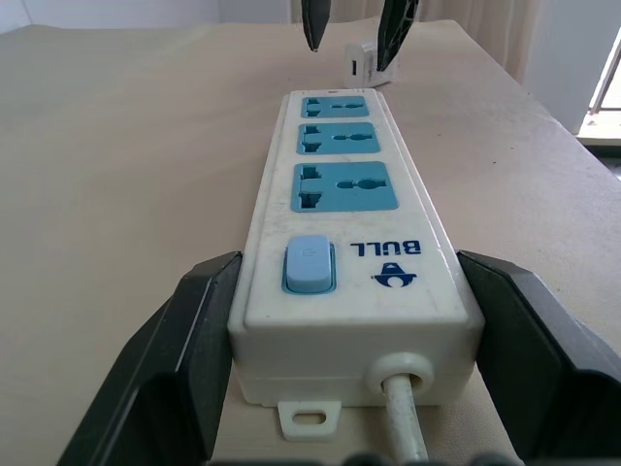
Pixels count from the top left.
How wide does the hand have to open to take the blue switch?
12 mm
